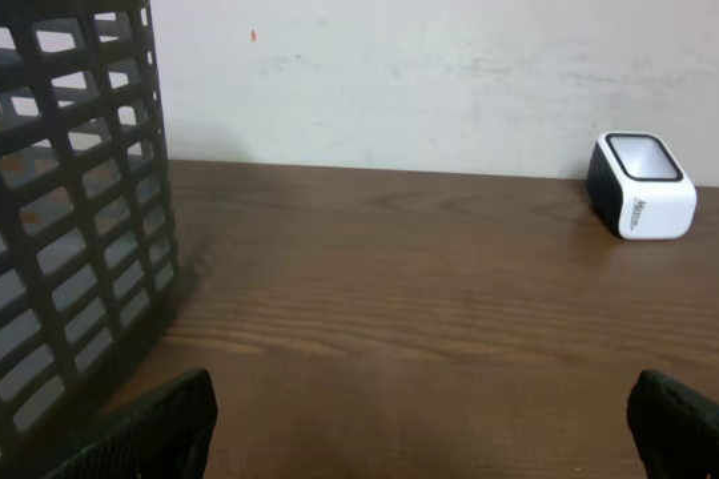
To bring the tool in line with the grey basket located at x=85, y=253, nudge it left.
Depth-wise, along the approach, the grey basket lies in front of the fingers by 12.8cm.
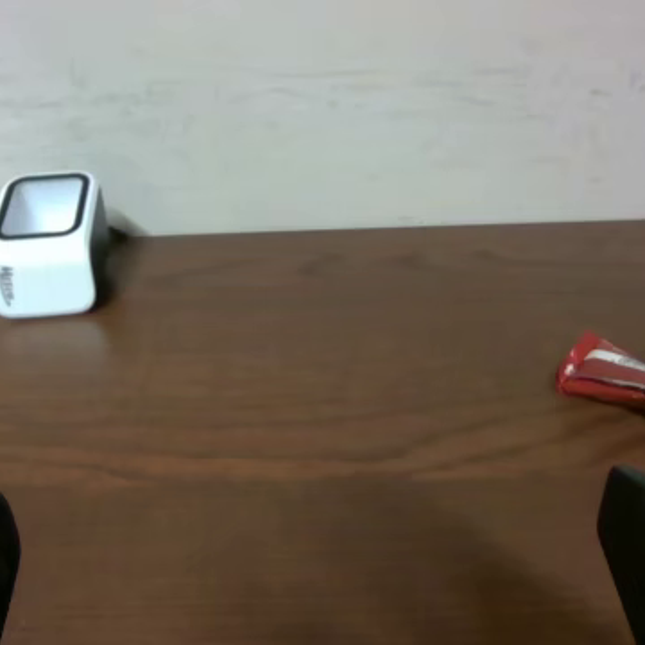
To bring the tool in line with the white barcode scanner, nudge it left.
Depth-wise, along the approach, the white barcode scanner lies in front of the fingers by 36.9cm.
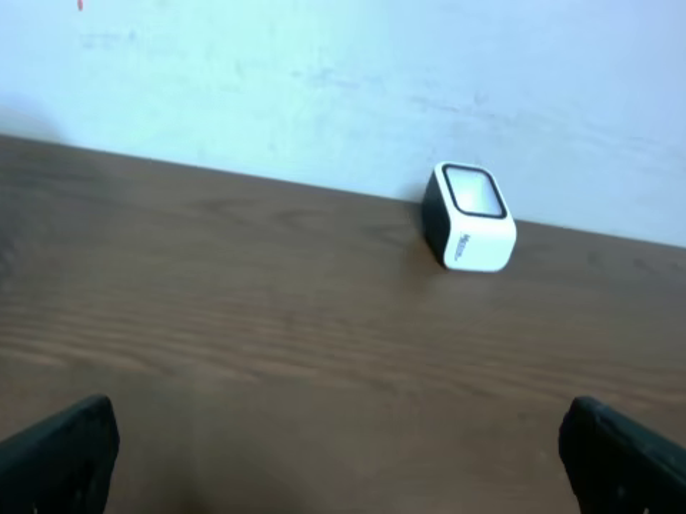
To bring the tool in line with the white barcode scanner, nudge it right.
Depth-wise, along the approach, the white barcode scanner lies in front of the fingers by 40.6cm.
